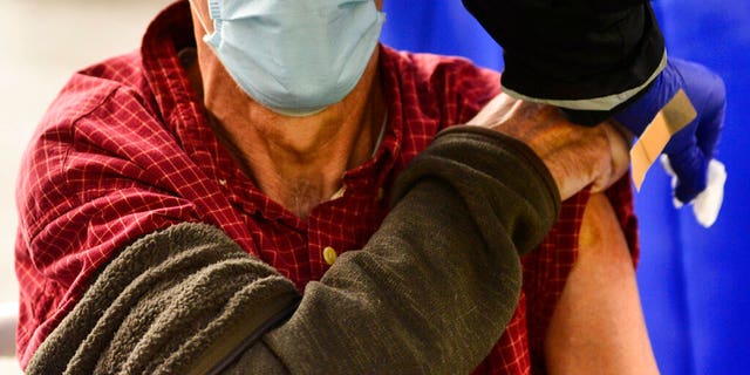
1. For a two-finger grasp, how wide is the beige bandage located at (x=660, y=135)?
2.1 centimetres.
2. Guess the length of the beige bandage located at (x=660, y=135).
8.1 centimetres.
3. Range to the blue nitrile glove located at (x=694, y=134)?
115.7 centimetres.
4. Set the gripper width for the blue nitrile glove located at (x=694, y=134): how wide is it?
8.3 centimetres.
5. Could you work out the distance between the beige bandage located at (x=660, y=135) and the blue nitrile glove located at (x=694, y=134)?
6.3 centimetres.
